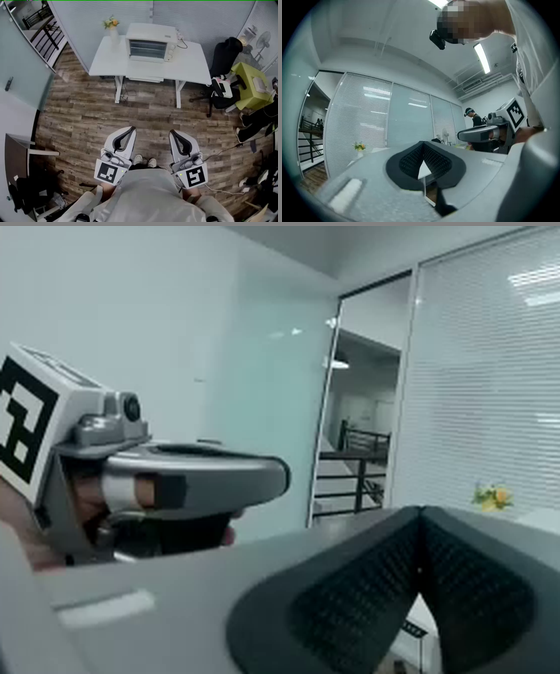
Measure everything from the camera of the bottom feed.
[request] Along the viewing direction, how far away is point (266, 340)?
[reply] The distance between the lens and point (266, 340) is 2.22 m.
[request] Is it the case that point (378, 329) lies farther from the camera than point (500, 287)?
[reply] yes
[request] Guess how far point (245, 340) is from the lens.
[reply] Point (245, 340) is at a depth of 2.17 m.
[request] Between point (291, 490) and point (462, 226), which is at greater depth?
[reply] Looking at point (291, 490) and point (462, 226), the one further back is point (291, 490).
[request] How far does point (486, 428) lie from the point of view of this shot?
[reply] Point (486, 428) lies at roughly 1.12 m from the camera.
